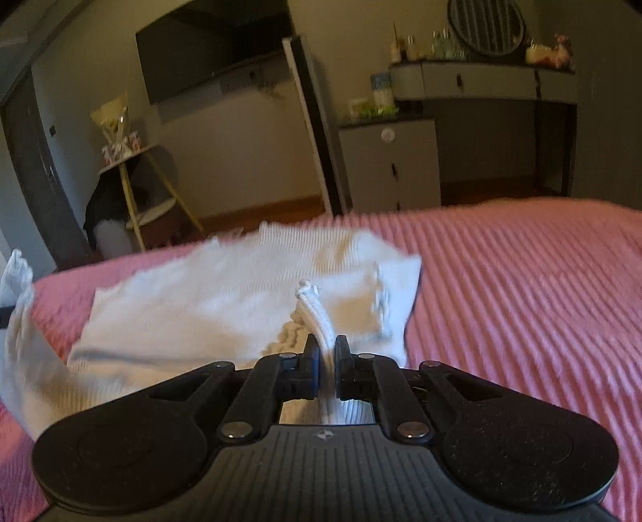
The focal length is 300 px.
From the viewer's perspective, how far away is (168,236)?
72.63 inches

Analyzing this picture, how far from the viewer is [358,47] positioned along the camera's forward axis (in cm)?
114.0

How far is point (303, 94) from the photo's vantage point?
116.0cm

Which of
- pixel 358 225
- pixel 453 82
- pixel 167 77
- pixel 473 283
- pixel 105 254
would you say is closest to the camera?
pixel 473 283

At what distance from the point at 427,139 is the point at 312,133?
0.518 m

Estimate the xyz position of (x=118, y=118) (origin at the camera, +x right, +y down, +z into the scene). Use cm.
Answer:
(-126.1, -95.7, 130.3)

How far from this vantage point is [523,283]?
0.796ft

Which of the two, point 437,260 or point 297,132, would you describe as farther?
point 297,132

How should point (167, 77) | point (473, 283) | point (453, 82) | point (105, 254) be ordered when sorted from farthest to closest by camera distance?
point (105, 254), point (167, 77), point (453, 82), point (473, 283)

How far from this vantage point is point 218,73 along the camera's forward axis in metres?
1.296

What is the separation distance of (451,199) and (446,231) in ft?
4.204

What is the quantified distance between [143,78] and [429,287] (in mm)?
2124

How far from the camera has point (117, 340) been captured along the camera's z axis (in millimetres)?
274

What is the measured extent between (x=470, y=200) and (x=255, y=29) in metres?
1.455

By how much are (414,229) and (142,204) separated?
2.044 metres

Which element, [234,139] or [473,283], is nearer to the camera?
[473,283]

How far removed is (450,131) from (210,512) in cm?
168.1

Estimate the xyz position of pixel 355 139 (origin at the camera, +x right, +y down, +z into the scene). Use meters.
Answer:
(0.115, -0.543, 1.100)

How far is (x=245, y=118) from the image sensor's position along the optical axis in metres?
1.523

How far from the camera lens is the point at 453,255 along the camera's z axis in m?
0.300

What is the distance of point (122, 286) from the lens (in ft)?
1.226

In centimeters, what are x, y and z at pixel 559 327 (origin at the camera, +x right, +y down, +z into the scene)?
(19.7, 4.3, 19.5)

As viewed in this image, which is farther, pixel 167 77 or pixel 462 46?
pixel 167 77
